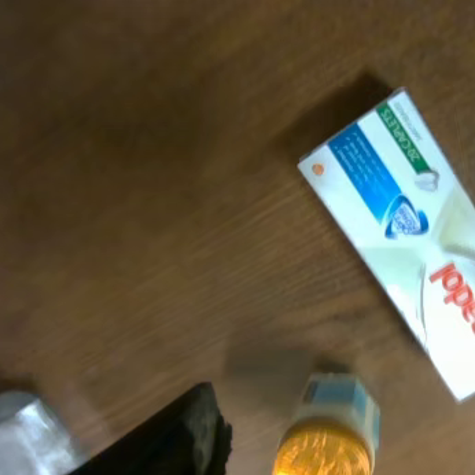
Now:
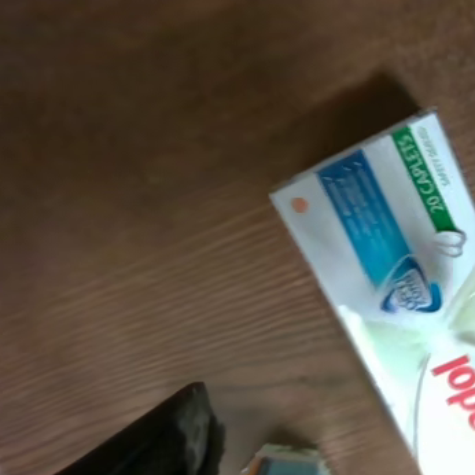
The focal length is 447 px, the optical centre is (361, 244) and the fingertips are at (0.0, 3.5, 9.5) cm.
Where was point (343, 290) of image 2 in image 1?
[357, 228]
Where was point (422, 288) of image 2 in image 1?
[412, 217]
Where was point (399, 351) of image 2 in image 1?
[403, 267]
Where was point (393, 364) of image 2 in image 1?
[399, 277]
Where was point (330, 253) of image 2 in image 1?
[344, 201]
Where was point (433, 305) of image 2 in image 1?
[422, 228]
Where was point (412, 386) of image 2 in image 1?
[416, 293]
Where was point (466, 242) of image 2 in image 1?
[439, 179]
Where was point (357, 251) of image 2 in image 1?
[363, 197]
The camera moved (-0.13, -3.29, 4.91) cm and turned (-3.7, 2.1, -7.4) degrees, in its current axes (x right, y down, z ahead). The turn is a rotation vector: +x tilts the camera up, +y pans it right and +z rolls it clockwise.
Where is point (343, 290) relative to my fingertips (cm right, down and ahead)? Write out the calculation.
In image 1: (357, 228)
Lens distortion: small
Corrected for the turn = (357, 228) rotated by (3.7, -2.1, 7.4) degrees = (345, 198)
Shift in y = 198 - 290 = -92 px
Pixels from centre = 198 - 244 = -46 px
Depth = (focal length × move down - pixels from centre × move ahead) / shift = (447 × (-3.29) - (-46) × 4.91) / (-92) = (-1470.63 - (-225.86)) / (-92) = -1244.77 / (-92) = 13.5 cm
Right of the camera = (x - centre x) × depth / focal length = (343 - 361) × 13.5 / 447 = -0.5 cm
Down from the camera = (y - centre y) × depth / focal length = (290 - 244) × 13.5 / 447 = 1.4 cm
Offset = (right, down, depth) - fingertips = (-0.5, 1.4, 13.5) - (0.0, 3.5, 9.5) = (-0.5, -2.1, 4.0) cm
Is that point where the fingertips would close? no
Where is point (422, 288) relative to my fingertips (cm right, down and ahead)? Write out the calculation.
In image 1: (412, 217)
Lens distortion: small
Corrected for the turn = (412, 217) rotated by (3.7, -2.1, 7.4) degrees = (401, 194)
Shift in y = 194 - 288 = -94 px
Pixels from centre = 194 - 244 = -50 px
Depth = (focal length × move down - pixels from centre × move ahead) / shift = (447 × (-3.29) - (-50) × 4.91) / (-94) = (-1470.63 - (-245.5)) / (-94) = -1225.13 / (-94) = 13.0 cm
Right of the camera = (x - centre x) × depth / focal length = (422 - 361) × 13.0 / 447 = 1.8 cm
Down from the camera = (y - centre y) × depth / focal length = (288 - 244) × 13.0 / 447 = 1.3 cm
Offset = (right, down, depth) - fingertips = (1.8, 1.3, 13.0) - (0.0, 3.5, 9.5) = (1.8, -2.2, 3.5) cm
Is that point where the fingertips would close? no
